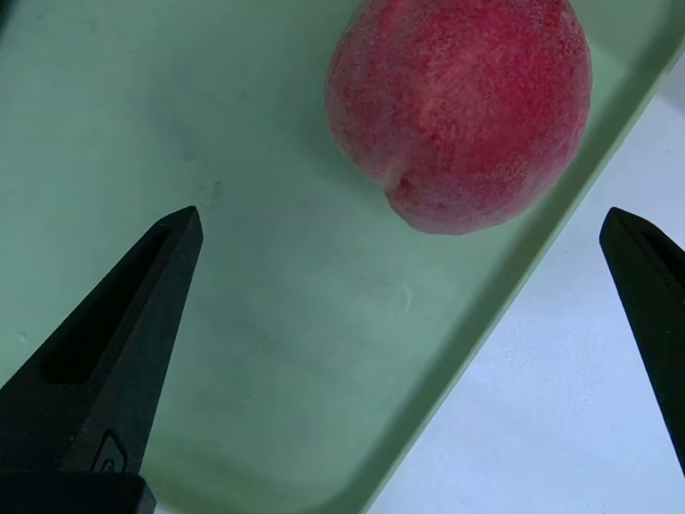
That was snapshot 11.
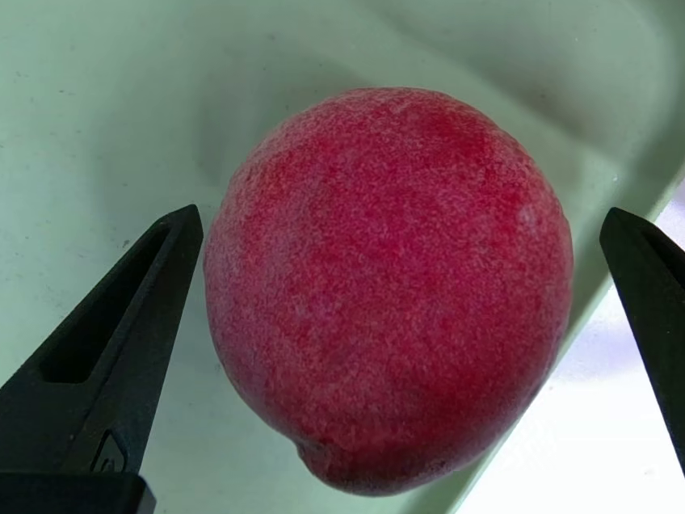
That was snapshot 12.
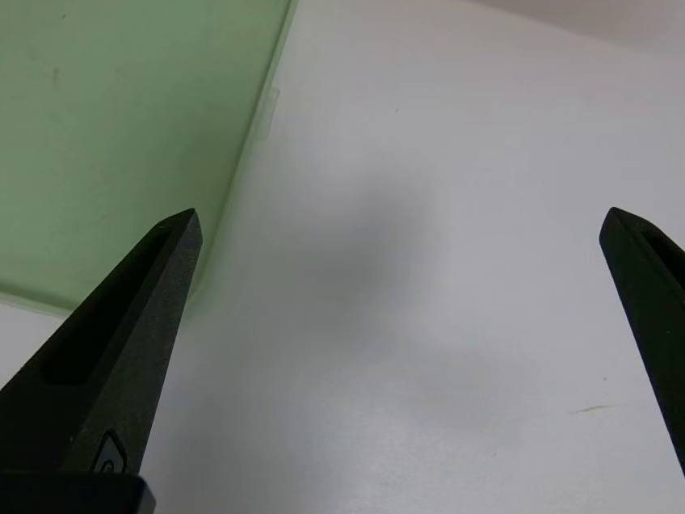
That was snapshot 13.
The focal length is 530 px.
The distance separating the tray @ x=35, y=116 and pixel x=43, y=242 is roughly 2.6 inches.
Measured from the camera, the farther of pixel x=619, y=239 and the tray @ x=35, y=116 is the tray @ x=35, y=116.
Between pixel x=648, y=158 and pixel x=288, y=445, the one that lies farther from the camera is pixel x=648, y=158.
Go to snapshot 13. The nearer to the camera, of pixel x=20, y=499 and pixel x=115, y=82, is pixel x=20, y=499.
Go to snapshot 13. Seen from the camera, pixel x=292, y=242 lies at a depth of 10.4 inches.
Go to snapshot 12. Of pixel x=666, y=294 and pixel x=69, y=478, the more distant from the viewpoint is pixel x=666, y=294.
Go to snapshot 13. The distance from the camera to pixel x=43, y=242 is 10.0 inches.
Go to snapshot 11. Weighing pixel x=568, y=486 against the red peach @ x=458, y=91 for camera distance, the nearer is the red peach @ x=458, y=91.
